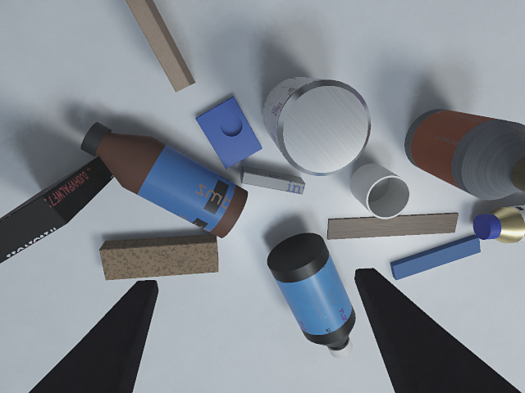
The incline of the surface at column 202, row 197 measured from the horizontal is 18°.
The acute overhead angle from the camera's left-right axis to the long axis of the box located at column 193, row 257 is 1°.
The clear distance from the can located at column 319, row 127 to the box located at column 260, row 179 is 29mm.
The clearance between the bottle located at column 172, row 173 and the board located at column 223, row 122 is 11mm.
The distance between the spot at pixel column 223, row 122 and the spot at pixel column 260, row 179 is 71mm.
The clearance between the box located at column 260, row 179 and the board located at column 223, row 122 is 7mm.
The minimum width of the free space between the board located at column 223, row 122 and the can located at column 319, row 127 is 12mm.
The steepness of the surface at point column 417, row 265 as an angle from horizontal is 0°.
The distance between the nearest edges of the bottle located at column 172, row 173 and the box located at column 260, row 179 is 4mm.
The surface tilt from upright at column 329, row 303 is 72°.
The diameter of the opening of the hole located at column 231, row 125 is 22mm.
